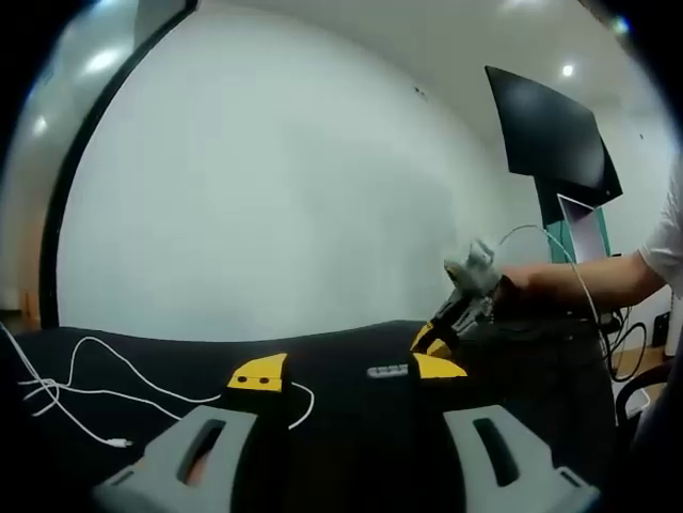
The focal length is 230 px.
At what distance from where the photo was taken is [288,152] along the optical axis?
2.250 ft

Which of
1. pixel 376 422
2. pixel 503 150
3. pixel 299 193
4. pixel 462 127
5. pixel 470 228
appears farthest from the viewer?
pixel 503 150

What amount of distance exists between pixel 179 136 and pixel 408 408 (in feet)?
2.720

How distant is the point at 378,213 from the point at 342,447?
2.689 feet

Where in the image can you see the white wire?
[98,391]

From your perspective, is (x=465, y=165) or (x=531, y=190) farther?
(x=531, y=190)

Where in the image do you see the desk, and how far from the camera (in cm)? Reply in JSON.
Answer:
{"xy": [352, 428], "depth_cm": 16.8}

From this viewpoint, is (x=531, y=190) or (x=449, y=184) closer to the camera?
(x=449, y=184)

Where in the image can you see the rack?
(386, 370)

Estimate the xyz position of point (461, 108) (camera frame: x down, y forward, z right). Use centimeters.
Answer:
(-143.9, 162.3, 112.1)

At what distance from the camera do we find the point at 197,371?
0.269 m

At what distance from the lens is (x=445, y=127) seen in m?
1.433

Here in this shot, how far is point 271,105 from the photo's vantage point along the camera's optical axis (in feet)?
2.178

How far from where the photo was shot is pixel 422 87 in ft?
4.563

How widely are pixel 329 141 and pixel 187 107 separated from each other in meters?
0.557

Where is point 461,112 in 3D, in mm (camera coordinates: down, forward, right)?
(-1422, 1674, 1140)

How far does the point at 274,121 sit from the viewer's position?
2.190ft

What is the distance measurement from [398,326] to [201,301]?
61.1 cm

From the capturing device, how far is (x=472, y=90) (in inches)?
55.36

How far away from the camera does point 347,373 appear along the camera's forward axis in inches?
12.63
